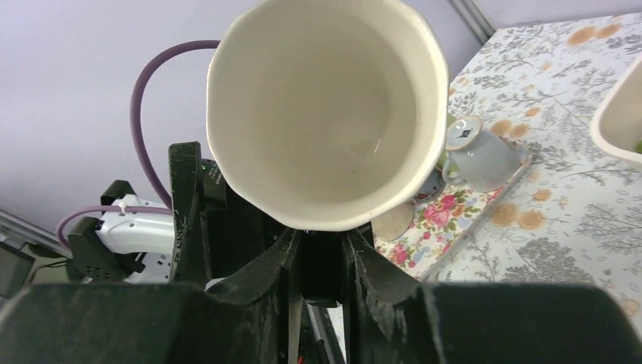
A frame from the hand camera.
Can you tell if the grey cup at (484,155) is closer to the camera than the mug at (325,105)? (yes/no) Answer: No
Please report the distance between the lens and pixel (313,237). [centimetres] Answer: 13.6 centimetres
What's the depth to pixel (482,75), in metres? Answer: 0.700 metres
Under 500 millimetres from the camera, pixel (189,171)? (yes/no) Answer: Yes
